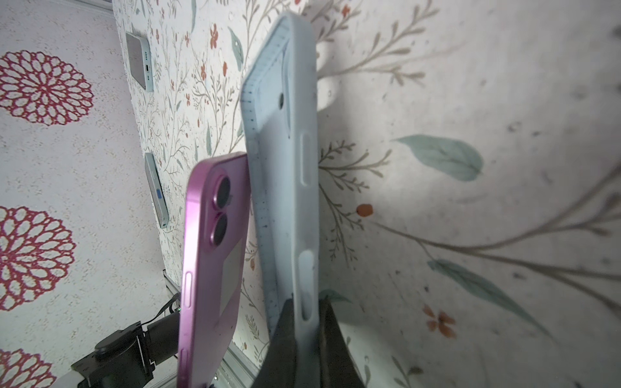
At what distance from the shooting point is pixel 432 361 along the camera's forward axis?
0.08 metres

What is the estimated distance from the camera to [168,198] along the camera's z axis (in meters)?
0.42

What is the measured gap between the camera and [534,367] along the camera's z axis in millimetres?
61

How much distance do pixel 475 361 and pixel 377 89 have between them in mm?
94

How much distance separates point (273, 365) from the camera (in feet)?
0.21

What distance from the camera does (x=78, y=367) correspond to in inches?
11.65

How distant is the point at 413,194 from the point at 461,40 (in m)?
0.04

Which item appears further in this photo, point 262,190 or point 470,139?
point 262,190

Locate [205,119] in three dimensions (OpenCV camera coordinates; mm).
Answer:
(-102, -65, 214)

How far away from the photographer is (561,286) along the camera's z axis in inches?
2.15

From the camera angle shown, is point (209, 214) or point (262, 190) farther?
point (262, 190)

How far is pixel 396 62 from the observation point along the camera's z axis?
76mm

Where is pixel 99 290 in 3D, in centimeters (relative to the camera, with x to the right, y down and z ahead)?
(-54.9, 24.6, 56.8)

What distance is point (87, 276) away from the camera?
556mm

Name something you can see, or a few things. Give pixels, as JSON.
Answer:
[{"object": "phone case", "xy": [285, 150]}]

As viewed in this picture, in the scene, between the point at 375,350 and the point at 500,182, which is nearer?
the point at 500,182

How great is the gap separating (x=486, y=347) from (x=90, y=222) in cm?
80.5
